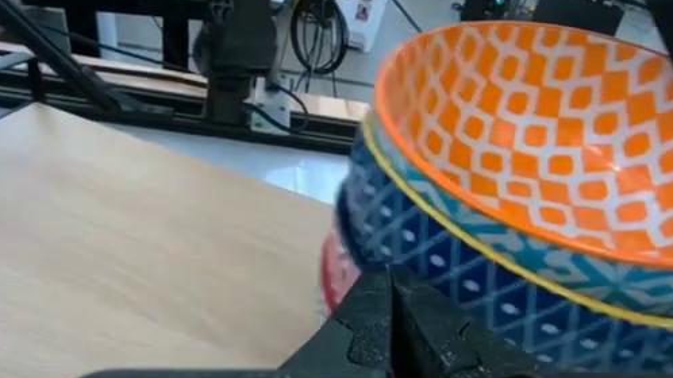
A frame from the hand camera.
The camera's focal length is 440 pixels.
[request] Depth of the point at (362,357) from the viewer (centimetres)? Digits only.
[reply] 6.0
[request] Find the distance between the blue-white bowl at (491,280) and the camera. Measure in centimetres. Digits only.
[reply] 9.3
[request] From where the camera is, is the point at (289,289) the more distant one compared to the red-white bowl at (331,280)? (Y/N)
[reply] Y.
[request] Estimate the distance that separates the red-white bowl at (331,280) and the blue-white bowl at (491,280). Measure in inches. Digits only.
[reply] 2.0
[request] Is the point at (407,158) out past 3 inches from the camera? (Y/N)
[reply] Y.
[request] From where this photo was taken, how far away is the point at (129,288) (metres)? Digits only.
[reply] 0.213
